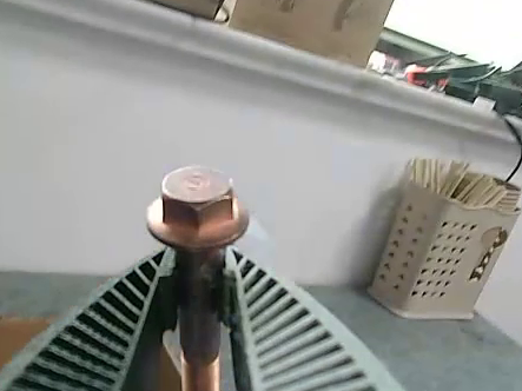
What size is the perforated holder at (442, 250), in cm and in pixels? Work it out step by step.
Physical size ≈ 15.2 cm
Edges: (420, 317), (460, 205)
Apparent size = sqrt((460 - 420)^2 + (317 - 205)^2) = 119 px
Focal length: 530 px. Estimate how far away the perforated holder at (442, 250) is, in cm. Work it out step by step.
Depth = focal length * physical size / apparent size = 530 * 15.2 / 119 = 67.7 cm
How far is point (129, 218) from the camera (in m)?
0.535
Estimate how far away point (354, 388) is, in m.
0.082
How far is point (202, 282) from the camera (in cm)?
11.5
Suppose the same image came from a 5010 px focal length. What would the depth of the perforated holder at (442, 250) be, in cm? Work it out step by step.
Depth = focal length * physical size / apparent size = 5010 * 15.2 / 119 = 639.9 cm
